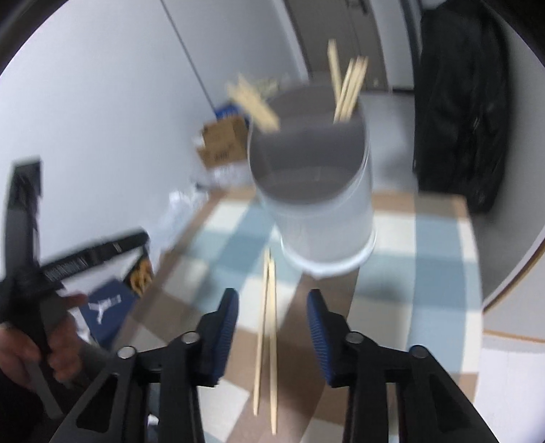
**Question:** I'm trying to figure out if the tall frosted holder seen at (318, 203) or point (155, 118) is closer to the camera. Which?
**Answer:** the tall frosted holder seen at (318, 203)

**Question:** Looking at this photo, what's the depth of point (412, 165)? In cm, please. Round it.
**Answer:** roughly 90cm

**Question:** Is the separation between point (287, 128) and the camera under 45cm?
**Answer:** yes

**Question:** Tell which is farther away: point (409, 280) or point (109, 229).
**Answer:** point (109, 229)

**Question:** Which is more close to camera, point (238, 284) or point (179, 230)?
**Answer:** point (238, 284)

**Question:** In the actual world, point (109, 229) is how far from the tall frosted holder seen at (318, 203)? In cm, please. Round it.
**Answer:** roughly 101cm

